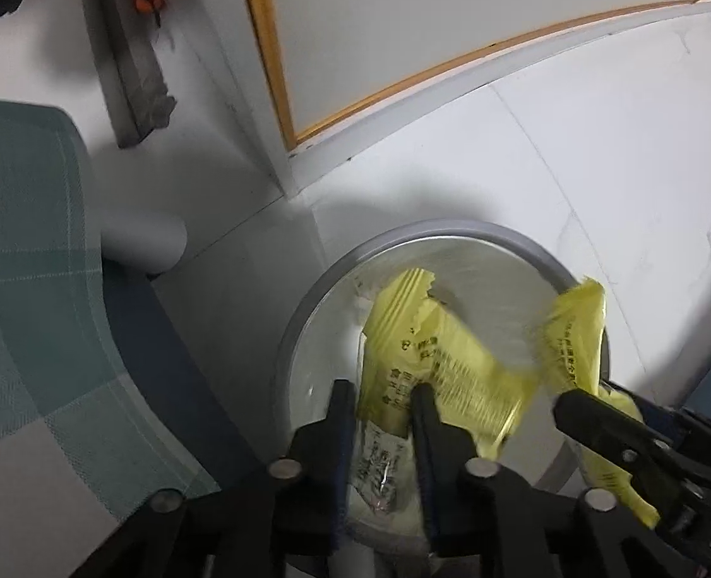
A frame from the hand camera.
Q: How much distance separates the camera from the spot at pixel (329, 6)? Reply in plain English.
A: I'd say 0.169 meters.
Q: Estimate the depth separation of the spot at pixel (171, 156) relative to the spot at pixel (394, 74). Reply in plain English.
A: The spot at pixel (171, 156) sits 0.115 meters further back.
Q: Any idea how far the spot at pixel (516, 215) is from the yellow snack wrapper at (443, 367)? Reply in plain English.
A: ~0.379 meters
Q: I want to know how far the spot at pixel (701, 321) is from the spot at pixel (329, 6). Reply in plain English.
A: It comes to 0.719 meters.
